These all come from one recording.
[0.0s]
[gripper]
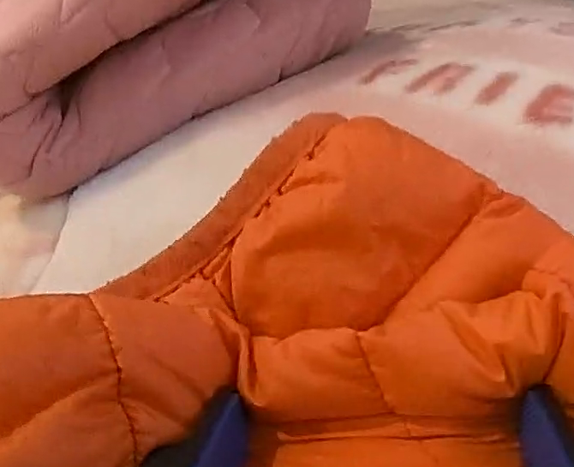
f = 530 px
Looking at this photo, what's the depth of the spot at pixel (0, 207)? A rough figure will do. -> It's 10 inches away.
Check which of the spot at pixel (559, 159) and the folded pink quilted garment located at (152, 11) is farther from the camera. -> Farther: the folded pink quilted garment located at (152, 11)
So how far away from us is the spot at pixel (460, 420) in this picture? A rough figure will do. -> The camera is 4 inches from the spot at pixel (460, 420).
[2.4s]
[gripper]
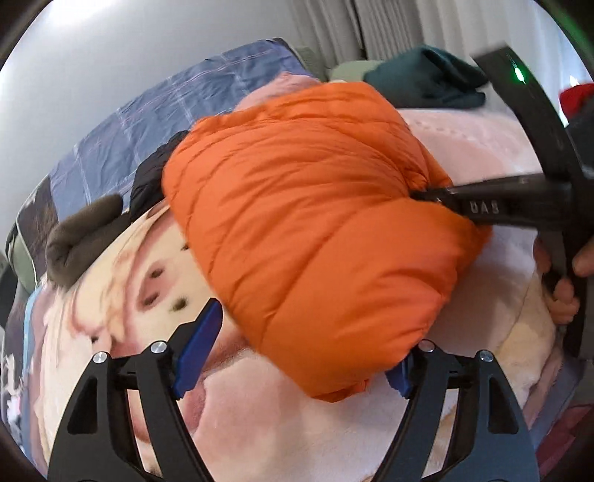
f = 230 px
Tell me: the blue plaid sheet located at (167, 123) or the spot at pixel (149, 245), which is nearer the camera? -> The spot at pixel (149, 245) is nearer the lens.
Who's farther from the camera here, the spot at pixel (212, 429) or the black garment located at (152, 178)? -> The black garment located at (152, 178) is further.
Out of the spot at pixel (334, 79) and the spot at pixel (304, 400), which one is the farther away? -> The spot at pixel (334, 79) is more distant.
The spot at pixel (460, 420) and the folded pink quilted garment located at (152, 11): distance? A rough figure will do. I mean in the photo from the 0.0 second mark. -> 9 inches
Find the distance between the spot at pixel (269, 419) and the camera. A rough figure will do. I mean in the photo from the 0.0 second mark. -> It's 5 inches away.
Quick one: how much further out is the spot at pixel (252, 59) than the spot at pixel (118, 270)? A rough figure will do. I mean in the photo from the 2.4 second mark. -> Roughly 25 inches farther from the camera.
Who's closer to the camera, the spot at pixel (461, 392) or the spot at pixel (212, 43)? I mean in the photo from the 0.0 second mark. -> The spot at pixel (461, 392) is closer to the camera.
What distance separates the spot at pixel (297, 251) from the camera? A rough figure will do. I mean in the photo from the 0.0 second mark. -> 5 inches from the camera.
